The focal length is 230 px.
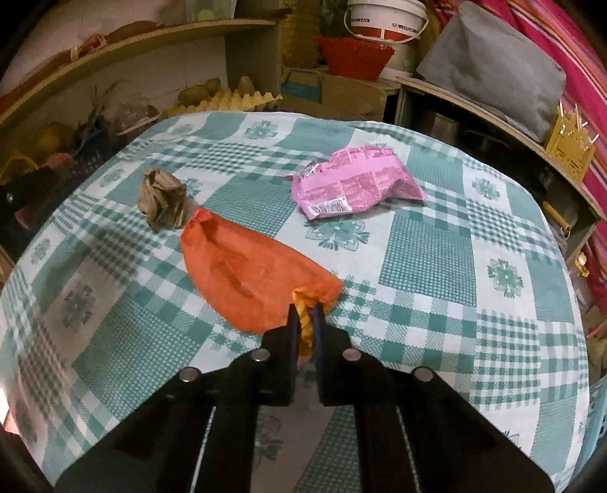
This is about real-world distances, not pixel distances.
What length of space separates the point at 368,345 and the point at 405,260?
0.235 ft

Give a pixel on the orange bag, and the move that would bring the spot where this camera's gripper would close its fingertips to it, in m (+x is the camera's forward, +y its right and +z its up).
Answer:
(243, 273), offset (0.006, -0.037, 0.022)

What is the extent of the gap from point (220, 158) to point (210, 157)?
1.5 centimetres

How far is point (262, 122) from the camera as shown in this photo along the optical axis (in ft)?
0.983

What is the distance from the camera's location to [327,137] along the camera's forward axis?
0.906 feet

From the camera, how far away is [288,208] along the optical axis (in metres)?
0.191

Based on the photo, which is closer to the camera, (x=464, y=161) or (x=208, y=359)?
(x=208, y=359)

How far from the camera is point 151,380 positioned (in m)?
0.097

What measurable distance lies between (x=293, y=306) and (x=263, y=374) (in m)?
0.049

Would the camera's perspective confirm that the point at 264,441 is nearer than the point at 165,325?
Yes

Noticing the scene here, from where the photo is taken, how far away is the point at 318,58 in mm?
666

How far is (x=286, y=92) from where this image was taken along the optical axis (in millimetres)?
613

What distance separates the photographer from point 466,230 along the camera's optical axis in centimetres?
18.3

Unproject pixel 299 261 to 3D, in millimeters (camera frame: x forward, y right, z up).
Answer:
(137, -3, -8)

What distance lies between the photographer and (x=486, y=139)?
625 mm

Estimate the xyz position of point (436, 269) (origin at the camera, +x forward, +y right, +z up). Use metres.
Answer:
(0.154, 0.099, -0.015)

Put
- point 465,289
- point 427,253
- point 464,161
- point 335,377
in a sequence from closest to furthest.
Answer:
point 335,377
point 465,289
point 427,253
point 464,161
